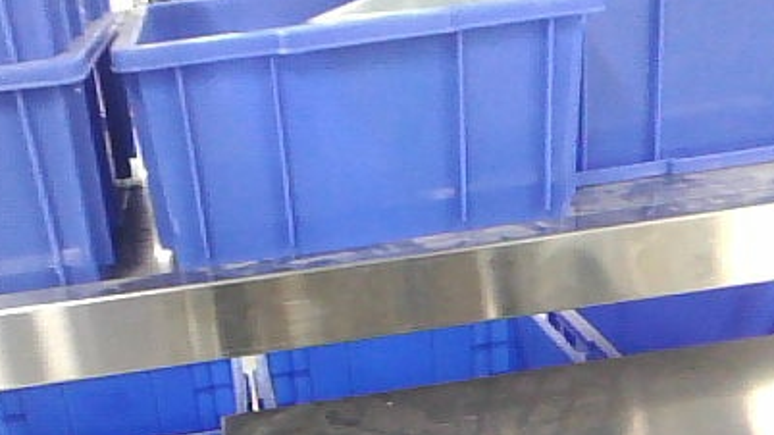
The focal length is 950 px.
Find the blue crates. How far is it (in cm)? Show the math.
Position in the image: (353, 108)
Endpoints: (140, 140), (578, 86)
Apparent span = √((578 − 140)² + (140 − 86)²) = 441 px
Actual span ≈ 31.7 cm
Depth = focal length × actual span / apparent span = 950 × 31.7 / 441 = 68.3 cm
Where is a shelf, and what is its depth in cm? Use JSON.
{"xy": [449, 289], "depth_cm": 67.2}
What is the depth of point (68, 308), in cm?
65.3
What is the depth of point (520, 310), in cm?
67.9
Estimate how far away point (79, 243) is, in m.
0.687
